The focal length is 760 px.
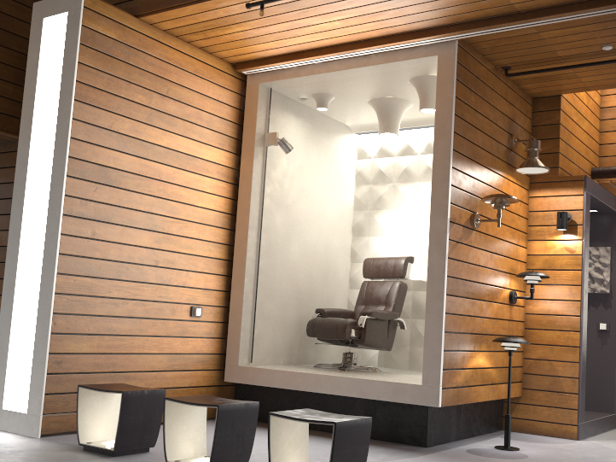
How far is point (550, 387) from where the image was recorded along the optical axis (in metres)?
6.54

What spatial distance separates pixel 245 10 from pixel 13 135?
2.23 metres

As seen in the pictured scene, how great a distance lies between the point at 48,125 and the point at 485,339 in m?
3.66

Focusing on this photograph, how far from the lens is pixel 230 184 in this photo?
21.8 ft

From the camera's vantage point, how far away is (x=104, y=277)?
549 cm

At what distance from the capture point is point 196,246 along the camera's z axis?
6.26 metres

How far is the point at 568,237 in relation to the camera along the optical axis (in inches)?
261

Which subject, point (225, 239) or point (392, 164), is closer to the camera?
point (225, 239)

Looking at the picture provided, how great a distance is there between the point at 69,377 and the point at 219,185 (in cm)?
208

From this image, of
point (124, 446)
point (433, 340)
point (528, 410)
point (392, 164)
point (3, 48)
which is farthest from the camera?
point (392, 164)

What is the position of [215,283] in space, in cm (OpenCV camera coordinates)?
(-78, 45, 644)

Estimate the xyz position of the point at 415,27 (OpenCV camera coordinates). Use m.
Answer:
(0.80, -1.49, 5.56)

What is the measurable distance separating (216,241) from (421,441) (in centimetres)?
237

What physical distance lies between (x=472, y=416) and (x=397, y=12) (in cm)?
327

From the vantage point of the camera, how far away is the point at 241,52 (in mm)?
6364

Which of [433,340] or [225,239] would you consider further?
[225,239]

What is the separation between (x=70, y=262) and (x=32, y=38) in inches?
67.5

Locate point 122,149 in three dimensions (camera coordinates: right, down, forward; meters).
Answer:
(-1.36, -0.60, 5.65)

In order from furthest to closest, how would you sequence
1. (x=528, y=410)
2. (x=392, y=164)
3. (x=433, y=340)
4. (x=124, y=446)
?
(x=392, y=164)
(x=528, y=410)
(x=433, y=340)
(x=124, y=446)

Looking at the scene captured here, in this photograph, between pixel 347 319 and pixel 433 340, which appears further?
pixel 347 319

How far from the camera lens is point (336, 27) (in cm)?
568

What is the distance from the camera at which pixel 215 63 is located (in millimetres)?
6489

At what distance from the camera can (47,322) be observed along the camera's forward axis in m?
5.12
